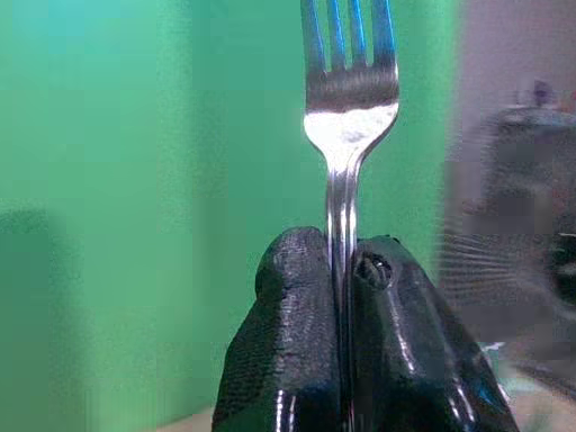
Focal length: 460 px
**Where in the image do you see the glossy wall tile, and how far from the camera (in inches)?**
no glossy wall tile in view

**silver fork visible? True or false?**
true

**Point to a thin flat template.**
not visible

